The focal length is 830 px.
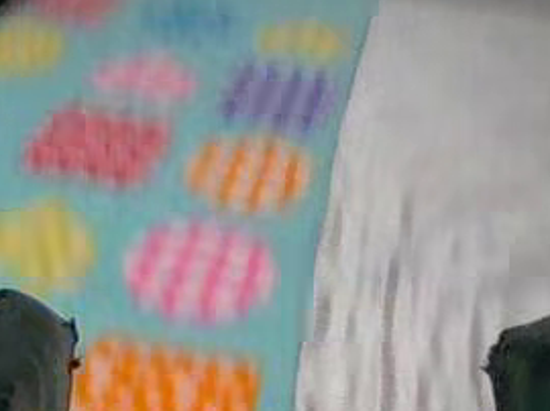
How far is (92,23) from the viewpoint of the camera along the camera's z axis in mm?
1069

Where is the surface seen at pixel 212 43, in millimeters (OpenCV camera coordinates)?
(-79, -197, 1057)

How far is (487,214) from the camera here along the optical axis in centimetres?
81.1

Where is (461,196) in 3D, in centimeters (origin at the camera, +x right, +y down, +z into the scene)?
(18.0, -0.6, 83.4)

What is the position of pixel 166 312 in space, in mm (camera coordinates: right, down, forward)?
(-85, 84, 639)

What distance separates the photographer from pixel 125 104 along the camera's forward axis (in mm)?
910

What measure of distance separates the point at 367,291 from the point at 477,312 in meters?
0.090

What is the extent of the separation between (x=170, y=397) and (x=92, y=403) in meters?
0.053

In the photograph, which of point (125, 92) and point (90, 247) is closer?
point (90, 247)

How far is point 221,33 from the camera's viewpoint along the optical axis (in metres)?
1.082

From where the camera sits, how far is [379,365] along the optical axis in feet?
2.042

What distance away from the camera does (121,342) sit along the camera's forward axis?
1.984ft

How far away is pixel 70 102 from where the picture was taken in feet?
2.951

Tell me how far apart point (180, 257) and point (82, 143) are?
8.10 inches

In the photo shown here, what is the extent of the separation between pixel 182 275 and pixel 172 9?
55.3cm

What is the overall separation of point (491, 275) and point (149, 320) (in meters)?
0.301

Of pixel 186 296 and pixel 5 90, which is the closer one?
pixel 186 296

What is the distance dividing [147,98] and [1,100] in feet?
0.514

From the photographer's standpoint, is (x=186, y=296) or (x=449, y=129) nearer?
(x=186, y=296)

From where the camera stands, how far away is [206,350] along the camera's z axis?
608 millimetres

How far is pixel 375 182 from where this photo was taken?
0.840 meters
